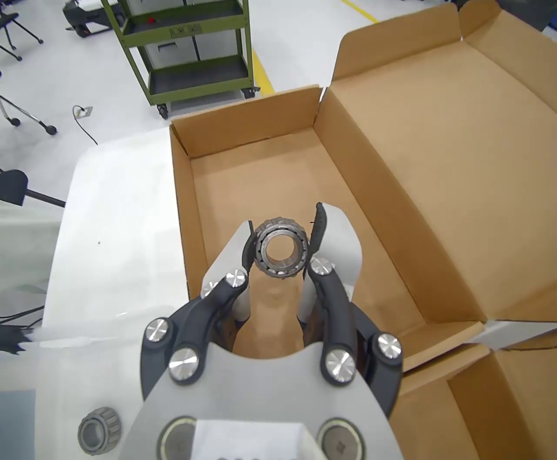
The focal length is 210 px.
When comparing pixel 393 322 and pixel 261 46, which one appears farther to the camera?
pixel 261 46

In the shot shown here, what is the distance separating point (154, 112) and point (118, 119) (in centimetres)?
23.8

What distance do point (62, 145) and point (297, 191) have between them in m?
1.673

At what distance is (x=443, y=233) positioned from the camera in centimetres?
16.6

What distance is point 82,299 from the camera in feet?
0.767

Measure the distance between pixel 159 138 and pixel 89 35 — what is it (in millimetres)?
3018

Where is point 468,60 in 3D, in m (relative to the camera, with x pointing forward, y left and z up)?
(0.227, -0.243, 0.200)

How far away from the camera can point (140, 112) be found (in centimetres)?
130.2

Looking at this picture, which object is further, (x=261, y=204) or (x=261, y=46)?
(x=261, y=46)

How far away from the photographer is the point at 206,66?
1.283 metres

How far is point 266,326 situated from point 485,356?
17.7 cm

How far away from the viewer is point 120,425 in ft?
0.576

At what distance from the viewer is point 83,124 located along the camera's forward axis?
1282mm

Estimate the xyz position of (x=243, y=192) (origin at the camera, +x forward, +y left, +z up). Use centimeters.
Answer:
(27.8, 3.8, 3.9)

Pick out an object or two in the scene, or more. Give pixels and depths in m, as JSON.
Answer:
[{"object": "steel bearing", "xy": [278, 271], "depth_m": 0.121}]

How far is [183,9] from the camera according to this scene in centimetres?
104.3

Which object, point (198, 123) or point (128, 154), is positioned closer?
point (198, 123)

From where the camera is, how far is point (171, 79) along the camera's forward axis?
1.242 meters
